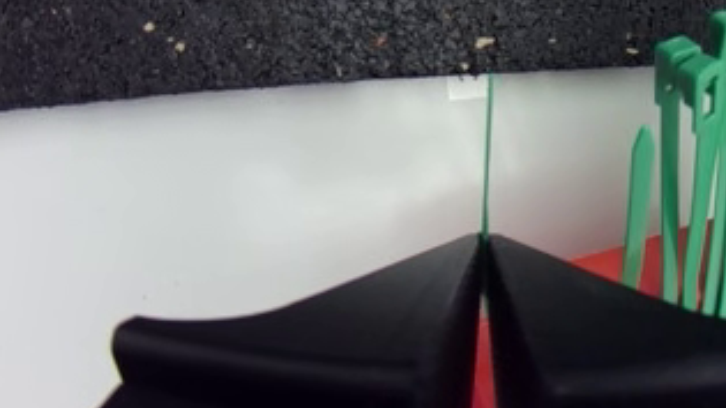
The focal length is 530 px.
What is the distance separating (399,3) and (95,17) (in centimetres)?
10.2

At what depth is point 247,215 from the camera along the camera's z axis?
0.18 metres

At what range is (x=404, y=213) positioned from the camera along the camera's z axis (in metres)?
0.18

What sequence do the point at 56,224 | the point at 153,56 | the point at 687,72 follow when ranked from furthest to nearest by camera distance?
the point at 56,224 → the point at 153,56 → the point at 687,72

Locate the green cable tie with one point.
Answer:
(487, 157)

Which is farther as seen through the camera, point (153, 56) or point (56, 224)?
point (56, 224)

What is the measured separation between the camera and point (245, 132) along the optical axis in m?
0.17

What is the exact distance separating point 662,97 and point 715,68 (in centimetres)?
1.4

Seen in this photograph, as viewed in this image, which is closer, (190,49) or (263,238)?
(190,49)

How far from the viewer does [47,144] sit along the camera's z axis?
16.6 cm

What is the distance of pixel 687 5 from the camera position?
0.16 m

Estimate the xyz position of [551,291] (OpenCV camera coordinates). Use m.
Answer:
(0.026, 0.013, 0.070)

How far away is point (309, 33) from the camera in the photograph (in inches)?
6.13

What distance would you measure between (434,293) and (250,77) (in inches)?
4.31

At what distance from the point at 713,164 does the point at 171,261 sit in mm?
173

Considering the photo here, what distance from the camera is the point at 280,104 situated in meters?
0.17

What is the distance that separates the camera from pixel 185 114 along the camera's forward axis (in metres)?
0.17

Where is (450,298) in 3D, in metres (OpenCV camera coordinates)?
(0.011, 0.013, 0.070)
